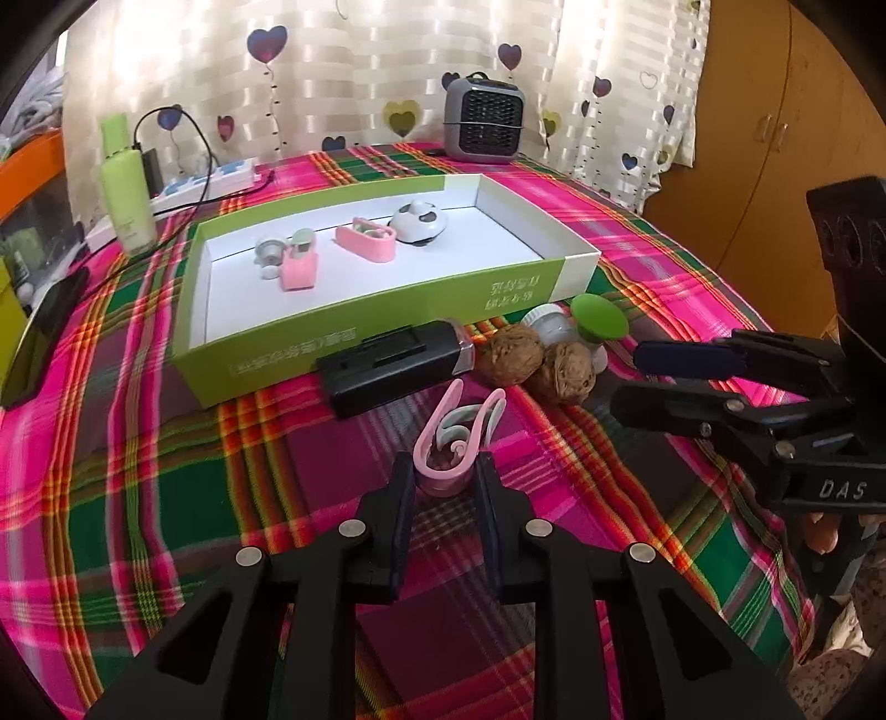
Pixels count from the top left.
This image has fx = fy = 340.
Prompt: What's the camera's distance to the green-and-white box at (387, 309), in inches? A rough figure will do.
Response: Approx. 6 inches

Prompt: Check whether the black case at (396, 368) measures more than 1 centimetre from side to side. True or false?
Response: True

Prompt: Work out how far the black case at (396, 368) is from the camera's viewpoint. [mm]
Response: Approx. 137 millimetres

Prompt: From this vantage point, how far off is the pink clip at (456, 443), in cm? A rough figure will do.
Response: Approx. 12 centimetres

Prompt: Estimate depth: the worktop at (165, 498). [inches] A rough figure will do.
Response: Approx. 4 inches

